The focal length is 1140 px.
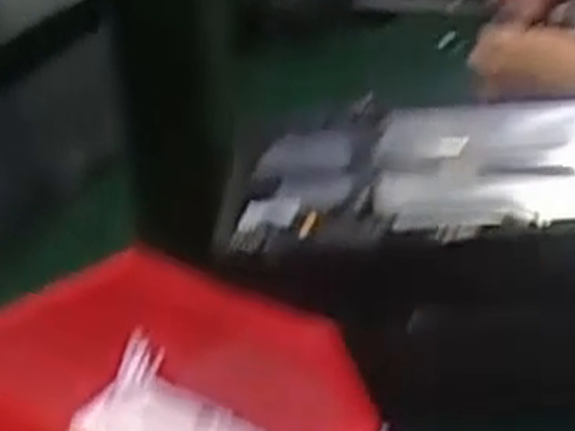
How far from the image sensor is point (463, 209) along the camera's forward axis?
0.494m

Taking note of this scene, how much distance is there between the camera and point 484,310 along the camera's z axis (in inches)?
18.67

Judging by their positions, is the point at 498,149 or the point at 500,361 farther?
the point at 498,149

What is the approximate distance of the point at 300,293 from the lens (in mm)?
475

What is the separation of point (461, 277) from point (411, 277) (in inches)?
0.84

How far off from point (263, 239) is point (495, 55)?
0.439 meters

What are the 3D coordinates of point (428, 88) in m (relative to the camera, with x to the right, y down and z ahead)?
(0.132, -0.119, 1.074)

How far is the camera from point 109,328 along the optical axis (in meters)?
0.487

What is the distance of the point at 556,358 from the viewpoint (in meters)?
0.482

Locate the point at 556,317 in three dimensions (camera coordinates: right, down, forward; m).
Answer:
(0.114, 0.043, 0.476)

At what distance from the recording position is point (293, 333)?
1.492ft

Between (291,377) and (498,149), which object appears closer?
(291,377)

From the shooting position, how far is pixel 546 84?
2.951 feet

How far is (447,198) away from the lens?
0.501 metres

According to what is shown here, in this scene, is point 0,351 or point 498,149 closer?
point 0,351

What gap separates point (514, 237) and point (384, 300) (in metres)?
0.060

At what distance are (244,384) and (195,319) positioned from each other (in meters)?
0.033

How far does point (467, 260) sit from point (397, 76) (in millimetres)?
623

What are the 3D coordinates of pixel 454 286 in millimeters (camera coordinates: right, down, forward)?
(69, 29, 472)

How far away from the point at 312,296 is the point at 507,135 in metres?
0.140

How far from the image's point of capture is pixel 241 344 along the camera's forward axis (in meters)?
0.473
